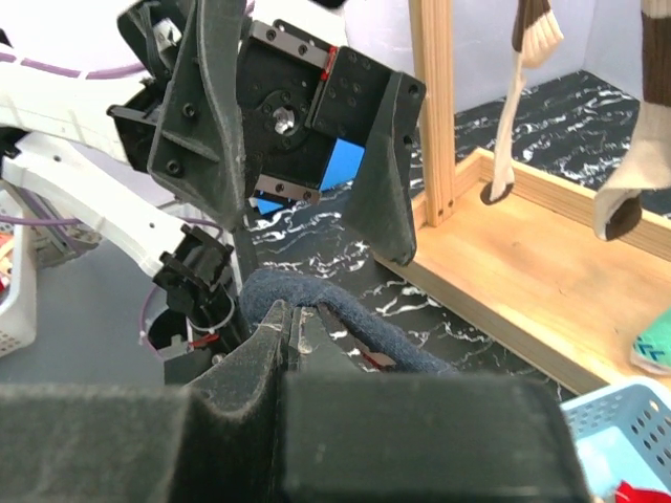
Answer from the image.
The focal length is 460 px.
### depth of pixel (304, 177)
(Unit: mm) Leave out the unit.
289

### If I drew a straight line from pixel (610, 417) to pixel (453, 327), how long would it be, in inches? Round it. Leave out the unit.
7

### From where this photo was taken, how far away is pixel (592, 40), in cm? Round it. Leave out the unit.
86

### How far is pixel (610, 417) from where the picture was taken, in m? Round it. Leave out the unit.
0.43

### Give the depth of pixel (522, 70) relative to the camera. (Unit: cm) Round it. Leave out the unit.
40

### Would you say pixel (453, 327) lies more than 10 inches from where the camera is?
Yes

